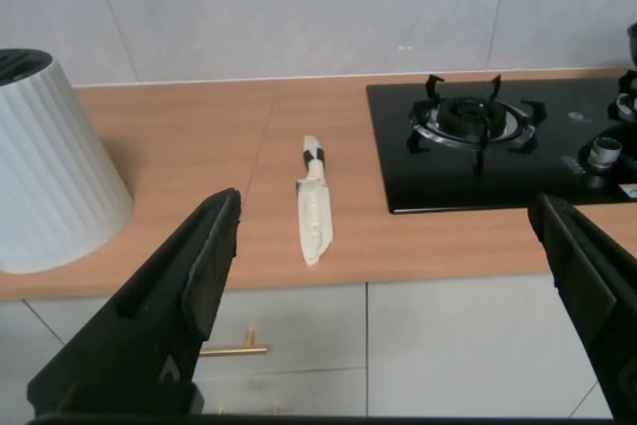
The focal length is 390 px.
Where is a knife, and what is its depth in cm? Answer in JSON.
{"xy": [316, 213], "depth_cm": 45.9}
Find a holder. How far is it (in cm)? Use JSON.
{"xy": [43, 159], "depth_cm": 37.8}
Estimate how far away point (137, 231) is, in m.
0.46
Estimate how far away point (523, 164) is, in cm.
54.5
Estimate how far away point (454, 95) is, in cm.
70.8
